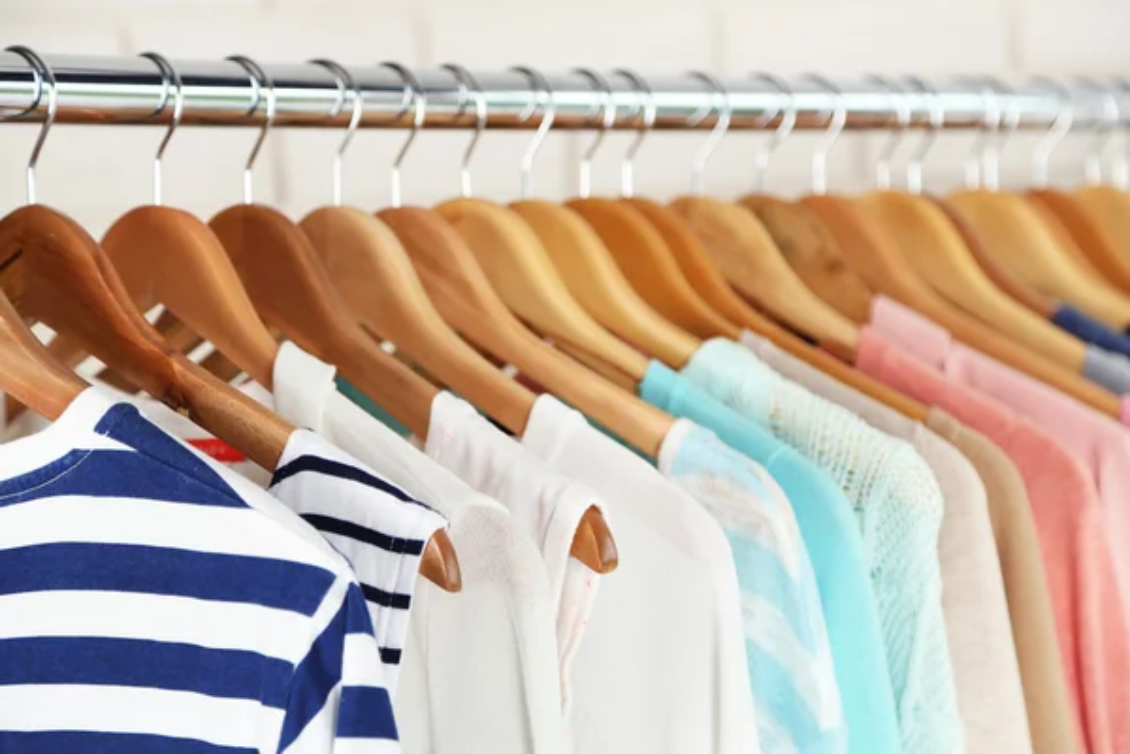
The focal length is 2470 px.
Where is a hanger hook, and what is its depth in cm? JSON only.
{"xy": [176, 119], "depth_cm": 124.1}
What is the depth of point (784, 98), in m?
1.502
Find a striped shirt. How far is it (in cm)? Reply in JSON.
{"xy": [362, 530], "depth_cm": 108.8}
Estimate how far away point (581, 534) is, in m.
1.128
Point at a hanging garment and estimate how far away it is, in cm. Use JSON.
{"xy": [528, 513], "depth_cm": 114.6}
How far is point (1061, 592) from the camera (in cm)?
128.0
